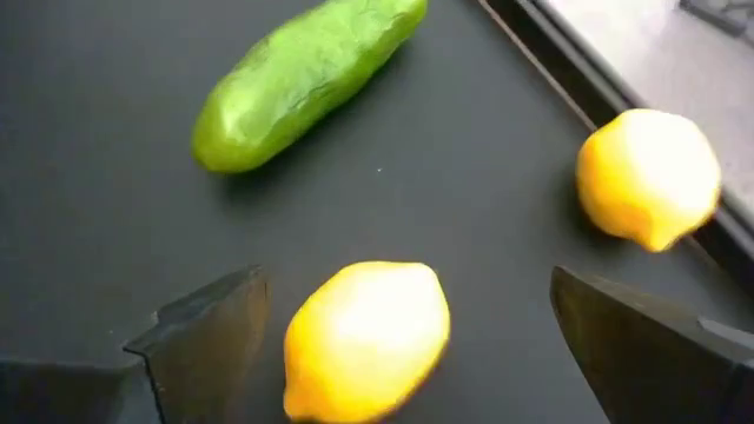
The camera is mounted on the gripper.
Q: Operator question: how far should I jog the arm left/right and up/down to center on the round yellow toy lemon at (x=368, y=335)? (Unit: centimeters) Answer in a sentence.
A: It needs 1.4 centimeters left and 2.7 centimeters down.
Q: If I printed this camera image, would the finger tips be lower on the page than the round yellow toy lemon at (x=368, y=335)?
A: No.
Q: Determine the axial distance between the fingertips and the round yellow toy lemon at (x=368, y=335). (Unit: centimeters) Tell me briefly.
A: Roughly 0.9 centimeters.
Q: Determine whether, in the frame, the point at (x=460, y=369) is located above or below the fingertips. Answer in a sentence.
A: The point at (x=460, y=369) appears below the fingertips in the frame.
